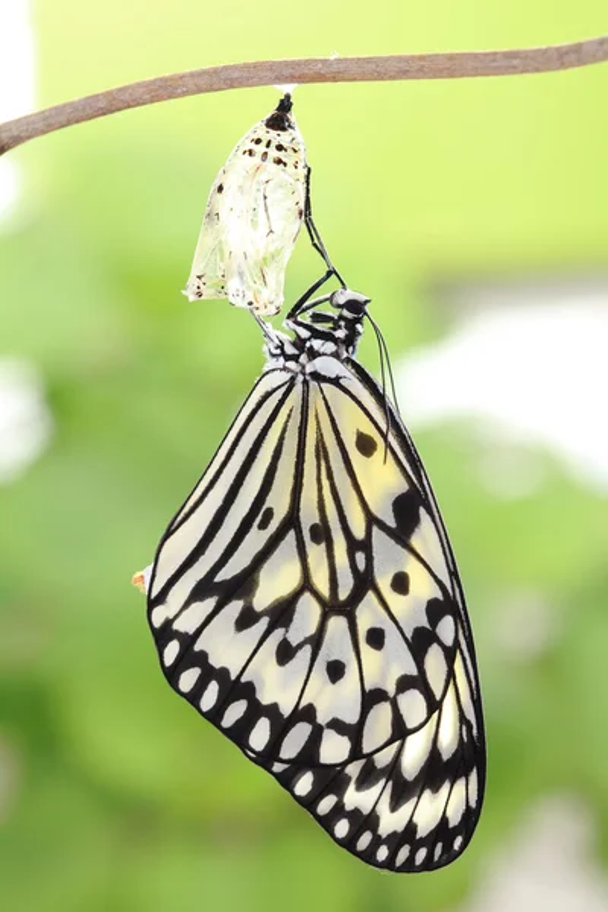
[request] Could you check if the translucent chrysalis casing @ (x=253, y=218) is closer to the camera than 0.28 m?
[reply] Yes.
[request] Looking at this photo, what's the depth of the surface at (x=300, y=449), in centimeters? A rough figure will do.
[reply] Roughly 26 cm.
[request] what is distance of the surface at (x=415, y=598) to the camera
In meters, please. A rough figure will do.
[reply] Roughly 0.27 m.
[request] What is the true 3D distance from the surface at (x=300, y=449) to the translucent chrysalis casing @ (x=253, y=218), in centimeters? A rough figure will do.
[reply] Roughly 5 cm.
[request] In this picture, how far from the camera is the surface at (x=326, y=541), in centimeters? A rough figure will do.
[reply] Roughly 26 cm.
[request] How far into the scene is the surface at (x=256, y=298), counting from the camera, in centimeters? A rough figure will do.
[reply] Roughly 22 cm.
